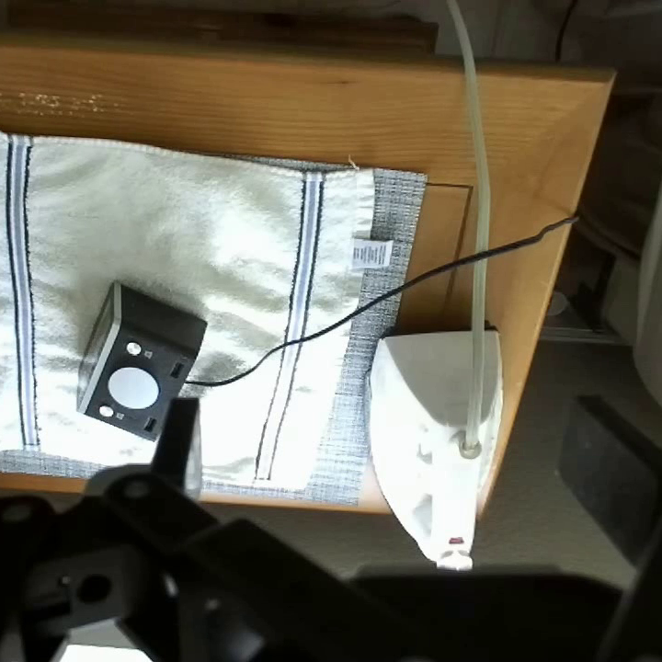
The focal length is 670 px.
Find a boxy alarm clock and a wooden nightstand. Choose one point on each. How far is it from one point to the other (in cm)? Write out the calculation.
Boxy alarm clock: pixel (144, 360), depth ≈ 51.3 cm
Wooden nightstand: pixel (218, 92), depth ≈ 48.1 cm
Difference in the image plane ≈ 20.1 cm
Depth difference = 51.3 - 48.1 = 3.2 cm
Total distance = √(difference in the image plane² + depth difference²) = √(20.1² + 3.2²) = 20.4 cm
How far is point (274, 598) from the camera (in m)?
0.083
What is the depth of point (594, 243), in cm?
103.5
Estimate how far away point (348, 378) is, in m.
0.600
